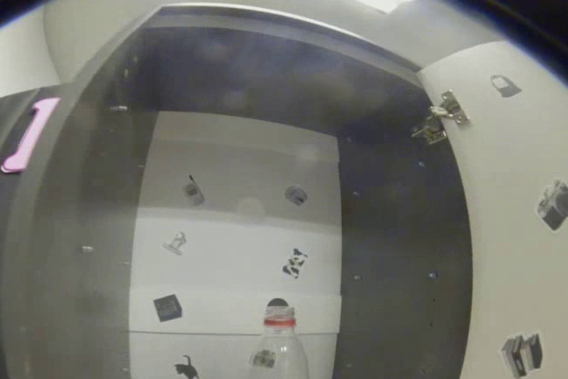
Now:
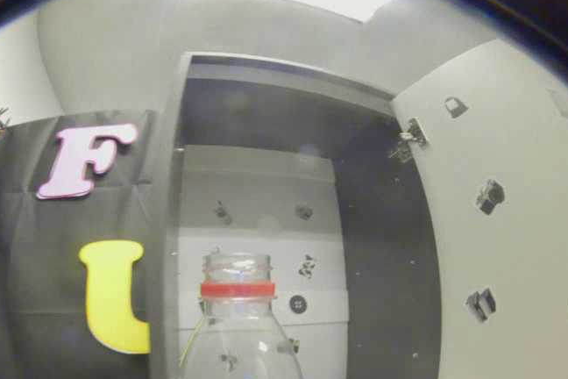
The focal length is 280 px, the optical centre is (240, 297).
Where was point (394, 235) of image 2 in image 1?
[410, 234]
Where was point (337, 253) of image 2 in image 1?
[333, 250]
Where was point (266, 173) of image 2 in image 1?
[255, 145]
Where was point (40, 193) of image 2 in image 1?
[5, 166]
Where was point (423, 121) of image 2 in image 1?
[462, 96]
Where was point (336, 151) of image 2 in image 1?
[342, 126]
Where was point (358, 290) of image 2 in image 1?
[354, 298]
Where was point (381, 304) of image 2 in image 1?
[383, 322]
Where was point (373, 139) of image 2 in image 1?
[393, 114]
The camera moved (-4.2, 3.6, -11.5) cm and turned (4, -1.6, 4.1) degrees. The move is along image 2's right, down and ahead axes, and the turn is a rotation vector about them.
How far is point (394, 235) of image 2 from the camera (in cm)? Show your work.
Same point in image 1: (410, 234)
Lens distortion: too large to triangulate
Estimated depth ≈ 42.6 cm
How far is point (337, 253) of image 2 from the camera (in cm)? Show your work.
Same point in image 1: (333, 250)
Lens distortion: too large to triangulate
Estimated depth ≈ 60.0 cm
